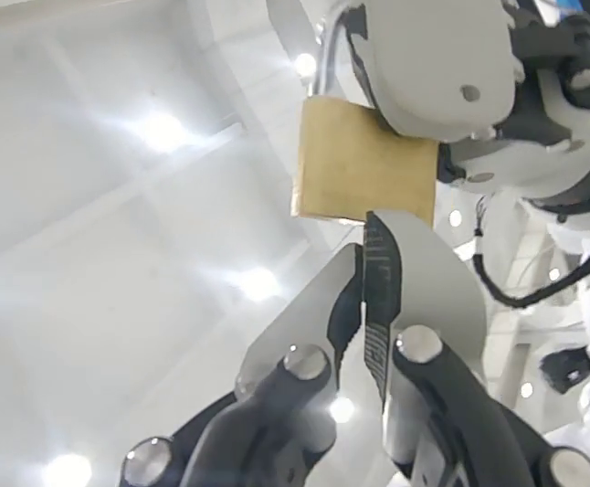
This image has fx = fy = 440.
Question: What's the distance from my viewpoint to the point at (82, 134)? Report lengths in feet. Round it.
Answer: 12

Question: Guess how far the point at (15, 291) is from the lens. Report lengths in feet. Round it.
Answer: 10

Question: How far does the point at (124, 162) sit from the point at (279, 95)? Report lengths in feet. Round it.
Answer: 6

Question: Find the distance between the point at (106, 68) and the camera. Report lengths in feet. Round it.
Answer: 12

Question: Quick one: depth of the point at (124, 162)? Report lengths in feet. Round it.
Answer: 12

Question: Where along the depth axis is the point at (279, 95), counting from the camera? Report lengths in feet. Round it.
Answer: 15

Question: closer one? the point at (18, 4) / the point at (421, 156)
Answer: point at (421, 156)

